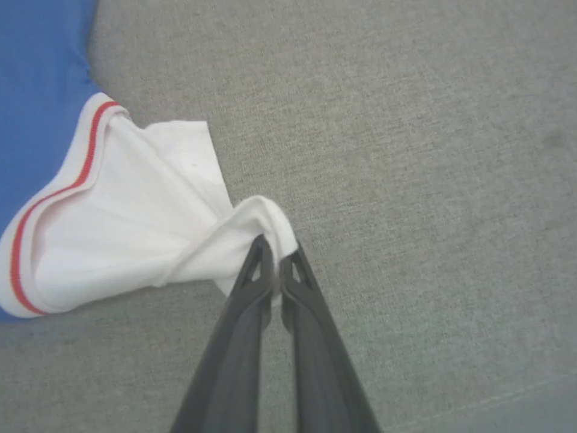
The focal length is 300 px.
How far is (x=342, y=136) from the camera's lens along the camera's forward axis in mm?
146

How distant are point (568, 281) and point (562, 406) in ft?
0.185

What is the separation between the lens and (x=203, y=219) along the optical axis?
136 mm

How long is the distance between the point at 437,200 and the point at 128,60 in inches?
7.02

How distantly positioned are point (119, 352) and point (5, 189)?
0.106 metres

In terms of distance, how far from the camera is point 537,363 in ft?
0.453

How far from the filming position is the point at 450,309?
14.0 centimetres

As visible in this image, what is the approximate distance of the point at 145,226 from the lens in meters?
0.137

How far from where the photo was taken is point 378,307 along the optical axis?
0.456ft

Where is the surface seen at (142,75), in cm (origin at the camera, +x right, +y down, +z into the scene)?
(-8.0, -7.7, 15.4)

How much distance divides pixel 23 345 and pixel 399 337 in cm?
18.7

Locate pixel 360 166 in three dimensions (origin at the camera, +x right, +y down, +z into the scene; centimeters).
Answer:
(3.4, -2.4, 14.4)

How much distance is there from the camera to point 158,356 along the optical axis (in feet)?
0.451

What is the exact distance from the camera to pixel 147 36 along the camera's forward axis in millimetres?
157

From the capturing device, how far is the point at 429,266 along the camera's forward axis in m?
0.141

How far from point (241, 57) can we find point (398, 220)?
0.114 m

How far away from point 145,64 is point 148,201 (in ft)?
0.257

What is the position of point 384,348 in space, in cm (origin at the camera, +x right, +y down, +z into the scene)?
(4.3, 6.0, 13.7)
